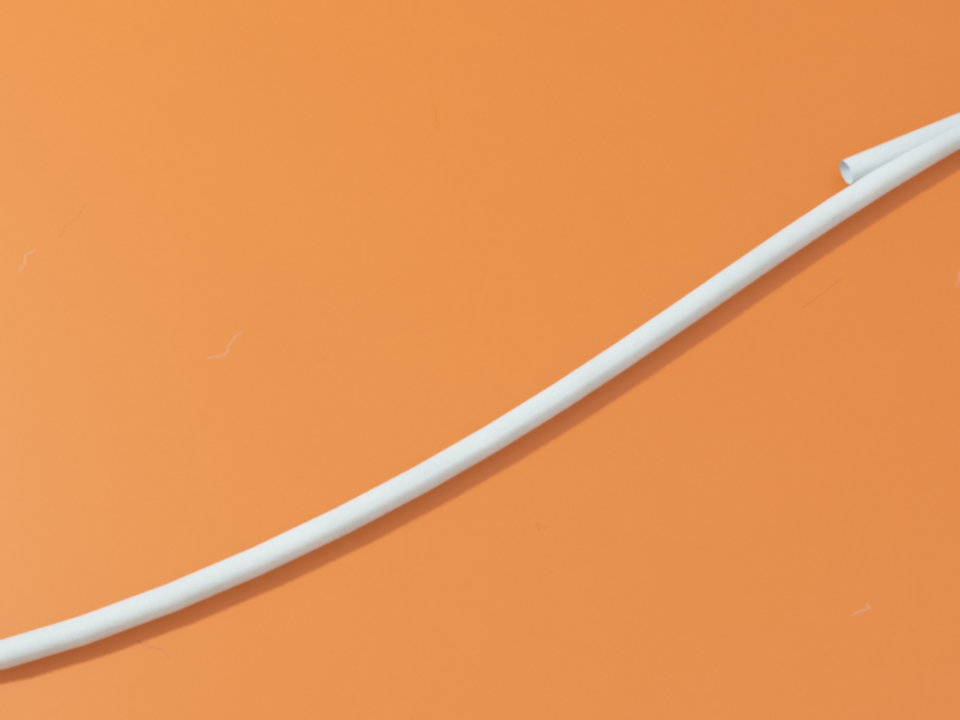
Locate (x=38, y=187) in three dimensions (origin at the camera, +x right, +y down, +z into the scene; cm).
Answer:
(-10.9, -4.3, 49.1)

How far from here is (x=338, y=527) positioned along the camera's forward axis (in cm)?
45.1

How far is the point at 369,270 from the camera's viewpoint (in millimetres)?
483

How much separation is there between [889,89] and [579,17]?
81 mm

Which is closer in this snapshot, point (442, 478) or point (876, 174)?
point (442, 478)

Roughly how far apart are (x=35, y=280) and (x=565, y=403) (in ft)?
0.433

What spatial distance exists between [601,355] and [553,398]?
16 mm

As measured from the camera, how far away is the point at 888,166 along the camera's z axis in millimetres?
490

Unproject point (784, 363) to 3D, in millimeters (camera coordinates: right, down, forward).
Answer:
(73, 1, 475)

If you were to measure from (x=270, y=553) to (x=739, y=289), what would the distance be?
0.129 meters

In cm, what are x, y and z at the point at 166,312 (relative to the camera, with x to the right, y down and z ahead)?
(-7.5, -1.1, 47.8)

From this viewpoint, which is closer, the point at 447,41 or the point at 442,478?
the point at 442,478

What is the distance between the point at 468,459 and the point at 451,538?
1.9 centimetres

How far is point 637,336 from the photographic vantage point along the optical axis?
1.544ft

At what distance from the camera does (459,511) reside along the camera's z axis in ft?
1.505

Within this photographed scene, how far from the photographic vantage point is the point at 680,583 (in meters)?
0.453

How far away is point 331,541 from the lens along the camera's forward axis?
453 millimetres

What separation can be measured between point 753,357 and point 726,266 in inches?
0.98

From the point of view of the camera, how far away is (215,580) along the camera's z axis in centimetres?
44.5

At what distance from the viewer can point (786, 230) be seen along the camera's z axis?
483mm
